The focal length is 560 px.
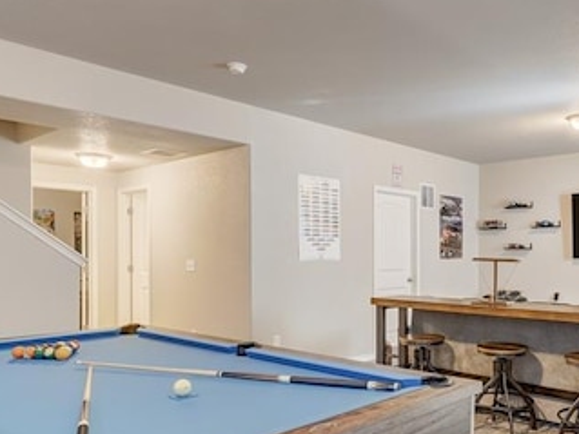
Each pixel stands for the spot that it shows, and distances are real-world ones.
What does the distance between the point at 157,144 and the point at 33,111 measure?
4.33ft

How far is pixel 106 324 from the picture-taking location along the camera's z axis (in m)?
7.85

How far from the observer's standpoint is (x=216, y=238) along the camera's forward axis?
222 inches

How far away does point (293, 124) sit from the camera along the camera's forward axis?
219 inches

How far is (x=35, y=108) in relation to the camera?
165 inches

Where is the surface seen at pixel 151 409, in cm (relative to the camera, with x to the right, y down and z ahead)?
(-37, 54, 162)

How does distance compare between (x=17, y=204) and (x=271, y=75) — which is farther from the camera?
(x=17, y=204)

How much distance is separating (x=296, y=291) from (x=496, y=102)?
2.55 meters

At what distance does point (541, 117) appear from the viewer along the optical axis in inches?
198

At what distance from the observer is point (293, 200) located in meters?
5.49

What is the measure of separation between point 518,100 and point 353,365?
352 centimetres

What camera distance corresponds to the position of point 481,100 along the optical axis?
181 inches

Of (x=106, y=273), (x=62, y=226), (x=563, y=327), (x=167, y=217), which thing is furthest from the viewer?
(x=62, y=226)

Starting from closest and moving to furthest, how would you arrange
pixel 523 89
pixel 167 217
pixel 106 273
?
pixel 523 89, pixel 167 217, pixel 106 273

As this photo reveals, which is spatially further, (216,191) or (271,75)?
(216,191)

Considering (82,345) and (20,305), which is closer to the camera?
(82,345)

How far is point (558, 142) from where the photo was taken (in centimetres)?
610

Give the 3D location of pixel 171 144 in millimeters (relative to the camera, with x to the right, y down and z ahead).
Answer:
(-1003, -631, 5362)

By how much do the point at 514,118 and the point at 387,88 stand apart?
5.15 feet

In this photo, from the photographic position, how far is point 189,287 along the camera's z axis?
6.00 m

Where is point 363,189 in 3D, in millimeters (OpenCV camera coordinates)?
(845, -297, 6183)

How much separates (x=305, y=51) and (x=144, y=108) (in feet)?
4.75

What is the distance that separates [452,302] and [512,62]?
1.70 meters
